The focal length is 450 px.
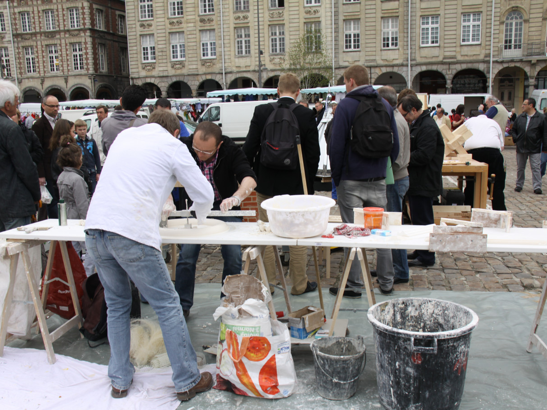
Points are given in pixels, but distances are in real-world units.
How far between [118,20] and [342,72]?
2390 centimetres

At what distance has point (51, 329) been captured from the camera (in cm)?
381

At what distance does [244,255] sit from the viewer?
2.87 meters

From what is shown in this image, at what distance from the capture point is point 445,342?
2.37 metres

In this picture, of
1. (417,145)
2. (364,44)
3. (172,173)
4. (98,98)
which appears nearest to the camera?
(172,173)

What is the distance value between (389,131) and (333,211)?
4.53 m

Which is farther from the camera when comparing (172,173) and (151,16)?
(151,16)

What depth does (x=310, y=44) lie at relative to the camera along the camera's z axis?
30754 mm

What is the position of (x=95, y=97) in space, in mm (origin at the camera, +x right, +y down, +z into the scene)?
(-15460, -9324, 39609)

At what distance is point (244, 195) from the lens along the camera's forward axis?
3327 millimetres

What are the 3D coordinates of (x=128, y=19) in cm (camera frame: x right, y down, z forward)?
(-1136, -1457, 3568)

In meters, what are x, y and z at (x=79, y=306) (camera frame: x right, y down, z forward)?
(-1.58, 0.83, 3.72)

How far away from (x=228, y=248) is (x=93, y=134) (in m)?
6.02

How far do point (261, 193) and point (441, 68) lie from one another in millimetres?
30404

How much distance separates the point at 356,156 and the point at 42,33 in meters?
44.2

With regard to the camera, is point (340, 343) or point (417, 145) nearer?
point (340, 343)

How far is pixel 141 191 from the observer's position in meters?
2.56

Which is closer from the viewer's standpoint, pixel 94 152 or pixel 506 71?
pixel 94 152

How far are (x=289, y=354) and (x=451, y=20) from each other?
3293 cm

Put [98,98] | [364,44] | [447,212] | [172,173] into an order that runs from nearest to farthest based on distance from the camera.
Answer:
[172,173], [447,212], [364,44], [98,98]

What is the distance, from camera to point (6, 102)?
13.0 feet

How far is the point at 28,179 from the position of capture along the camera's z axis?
397 cm

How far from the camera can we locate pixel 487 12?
1183 inches
